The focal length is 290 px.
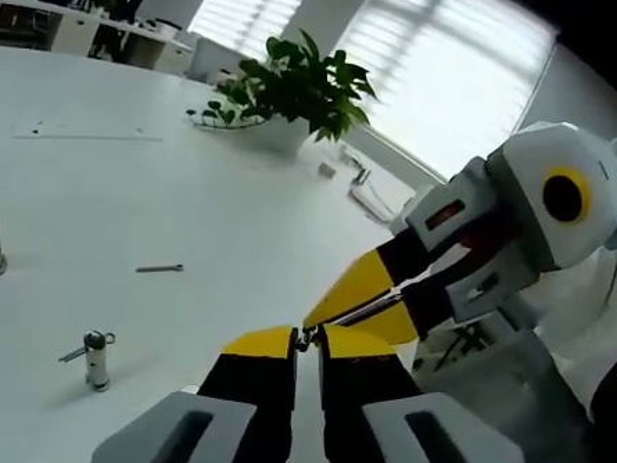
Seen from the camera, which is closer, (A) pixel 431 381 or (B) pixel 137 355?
(B) pixel 137 355

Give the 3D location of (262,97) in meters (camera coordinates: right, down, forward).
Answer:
(-0.124, -0.361, 0.733)

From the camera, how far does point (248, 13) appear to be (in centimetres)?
277.7

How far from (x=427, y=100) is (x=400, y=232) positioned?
2464 mm

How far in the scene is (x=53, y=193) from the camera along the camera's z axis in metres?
0.238

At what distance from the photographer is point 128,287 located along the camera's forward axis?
0.750 feet

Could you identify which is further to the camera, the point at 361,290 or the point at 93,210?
the point at 93,210

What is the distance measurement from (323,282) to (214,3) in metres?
4.277

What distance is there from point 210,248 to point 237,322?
0.107m

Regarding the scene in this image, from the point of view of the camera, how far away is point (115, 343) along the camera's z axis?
18.1 cm

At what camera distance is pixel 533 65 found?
1639 millimetres

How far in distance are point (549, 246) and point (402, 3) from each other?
2.916 m

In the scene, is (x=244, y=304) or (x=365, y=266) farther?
(x=244, y=304)

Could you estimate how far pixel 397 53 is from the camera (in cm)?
215.3

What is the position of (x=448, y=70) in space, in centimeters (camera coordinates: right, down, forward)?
(119.9, -132.3, 199.8)

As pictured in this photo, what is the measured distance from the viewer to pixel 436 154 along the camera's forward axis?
2.203 metres

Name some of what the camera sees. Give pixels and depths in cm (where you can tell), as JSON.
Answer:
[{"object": "cotter pin", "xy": [307, 338]}, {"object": "loose cotter", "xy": [161, 271], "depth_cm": 26.9}]

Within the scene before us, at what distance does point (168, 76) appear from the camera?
0.954 metres
